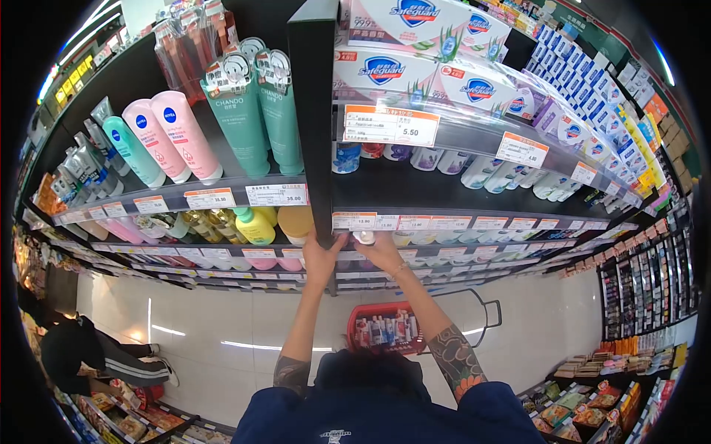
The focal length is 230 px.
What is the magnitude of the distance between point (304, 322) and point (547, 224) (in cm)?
65.9

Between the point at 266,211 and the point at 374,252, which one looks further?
the point at 266,211

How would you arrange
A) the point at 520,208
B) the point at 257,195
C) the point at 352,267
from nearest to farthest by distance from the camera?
1. the point at 257,195
2. the point at 520,208
3. the point at 352,267

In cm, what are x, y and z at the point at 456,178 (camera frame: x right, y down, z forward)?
(21.4, -12.4, 46.3)

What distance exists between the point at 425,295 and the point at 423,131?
0.332 m

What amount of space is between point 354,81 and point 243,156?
0.569ft

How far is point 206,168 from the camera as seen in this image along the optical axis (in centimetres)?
26.5

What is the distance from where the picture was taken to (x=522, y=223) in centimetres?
46.1

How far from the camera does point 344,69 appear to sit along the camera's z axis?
0.510 ft

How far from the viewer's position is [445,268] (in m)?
0.952

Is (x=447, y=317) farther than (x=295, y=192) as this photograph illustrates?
Yes

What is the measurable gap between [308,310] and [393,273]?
0.188 m

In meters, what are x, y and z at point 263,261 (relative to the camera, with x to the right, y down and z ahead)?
(-0.352, 0.097, 0.775)

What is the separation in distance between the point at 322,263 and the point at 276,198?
0.188 m

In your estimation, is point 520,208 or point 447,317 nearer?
point 447,317

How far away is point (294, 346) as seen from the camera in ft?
1.311

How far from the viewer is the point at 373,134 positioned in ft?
0.680

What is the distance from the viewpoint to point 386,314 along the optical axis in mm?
1294

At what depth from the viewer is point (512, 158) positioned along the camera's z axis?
0.231 m

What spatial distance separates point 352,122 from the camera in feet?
0.646

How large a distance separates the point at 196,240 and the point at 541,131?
0.826m

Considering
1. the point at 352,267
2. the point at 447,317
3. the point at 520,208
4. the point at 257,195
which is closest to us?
the point at 257,195

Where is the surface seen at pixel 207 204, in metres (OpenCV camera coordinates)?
(-0.246, -0.049, 0.308)
